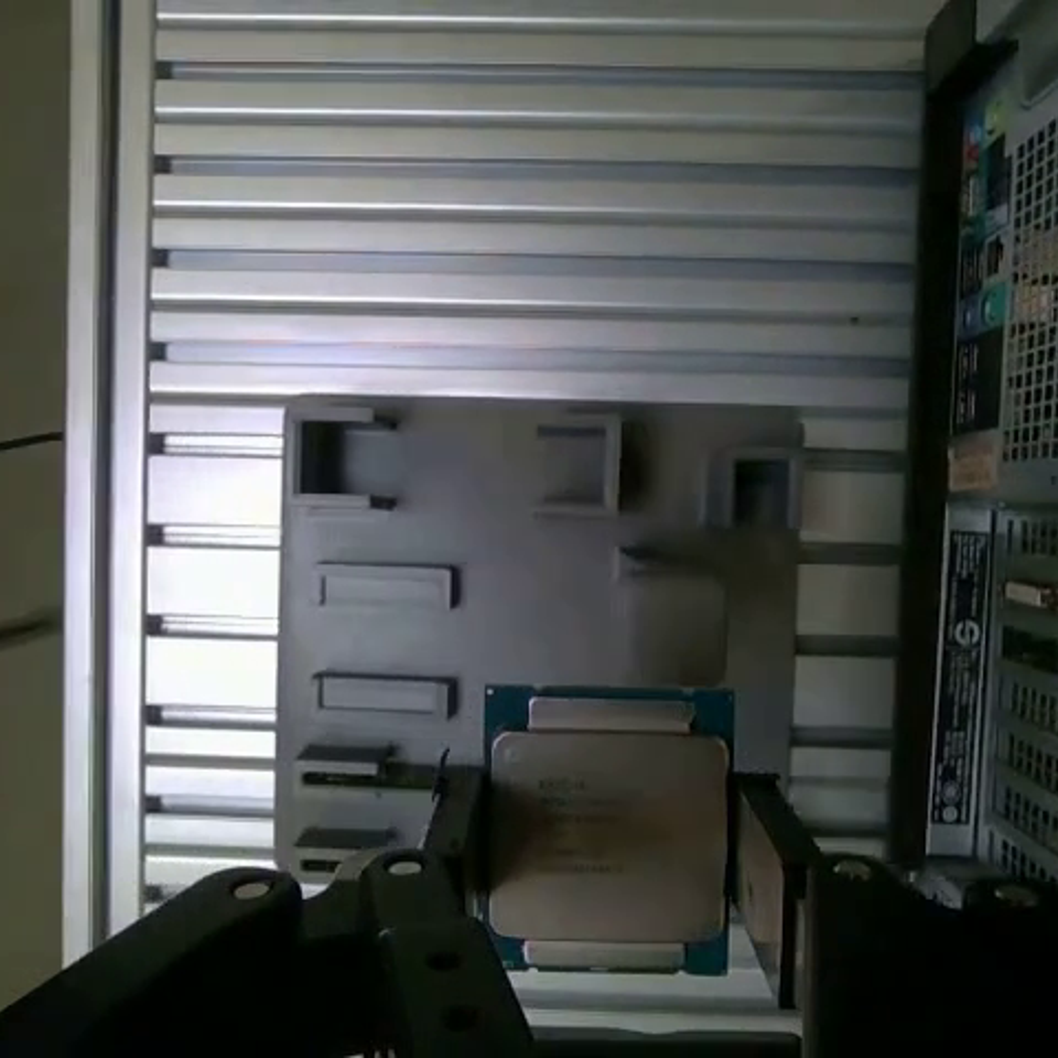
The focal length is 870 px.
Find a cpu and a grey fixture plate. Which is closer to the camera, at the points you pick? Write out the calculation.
Cpu: at (607, 847), depth ~ 15.6 cm
Grey fixture plate: at (541, 497), depth ~ 36.6 cm
Compare the depths: 15.6 < 36.6
Answer: cpu
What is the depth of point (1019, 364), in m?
0.298
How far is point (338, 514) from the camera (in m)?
0.367
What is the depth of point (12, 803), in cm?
121.3
